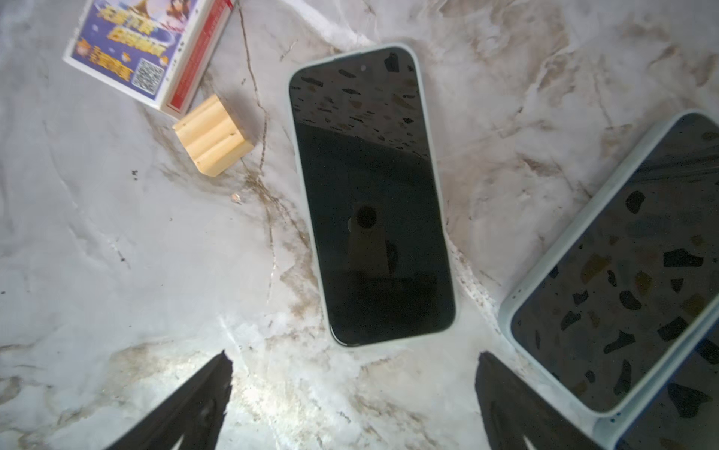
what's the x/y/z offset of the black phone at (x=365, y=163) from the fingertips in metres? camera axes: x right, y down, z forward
[0.007, -0.081, 0.044]
